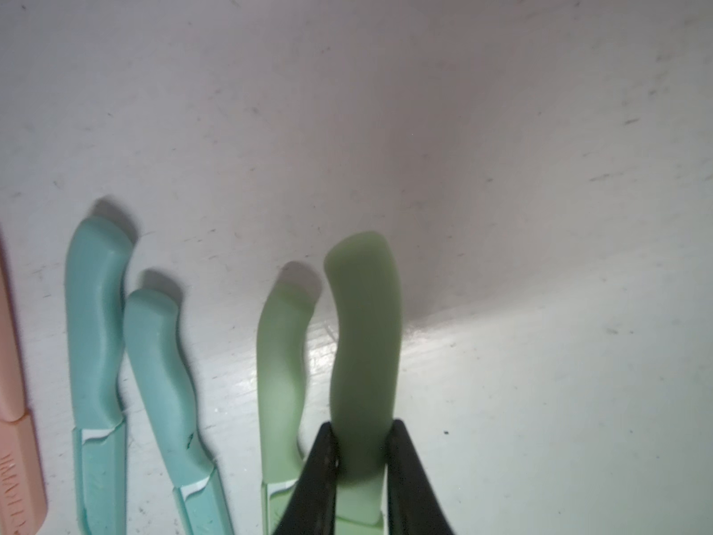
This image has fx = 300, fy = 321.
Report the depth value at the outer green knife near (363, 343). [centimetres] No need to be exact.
The outer green knife near (363, 343) sits about 8 centimetres away.
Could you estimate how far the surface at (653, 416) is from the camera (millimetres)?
Roughly 127 millimetres.
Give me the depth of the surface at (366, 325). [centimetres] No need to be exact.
Somewhere near 8 centimetres.
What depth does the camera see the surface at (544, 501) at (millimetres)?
Depth: 141 millimetres.
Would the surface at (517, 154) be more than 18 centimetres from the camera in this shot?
no
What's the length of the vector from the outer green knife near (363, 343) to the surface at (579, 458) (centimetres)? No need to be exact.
It comes to 13 centimetres.
